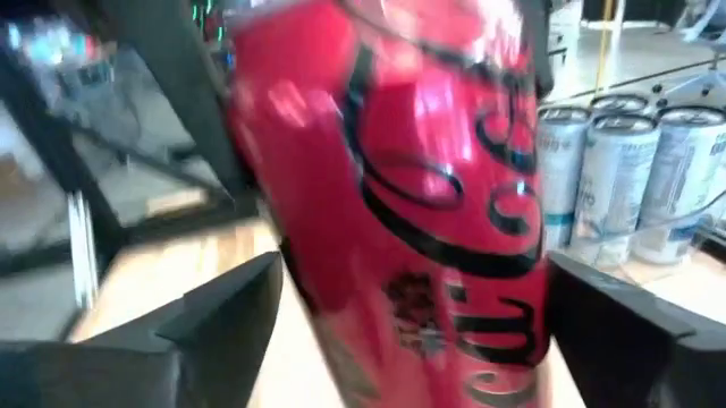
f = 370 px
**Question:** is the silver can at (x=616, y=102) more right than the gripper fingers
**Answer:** Yes.

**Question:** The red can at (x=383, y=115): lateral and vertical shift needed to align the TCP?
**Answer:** 0.8 cm to the left, 4.8 cm up.

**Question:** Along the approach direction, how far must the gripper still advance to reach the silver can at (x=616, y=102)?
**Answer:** About 32.2 cm.

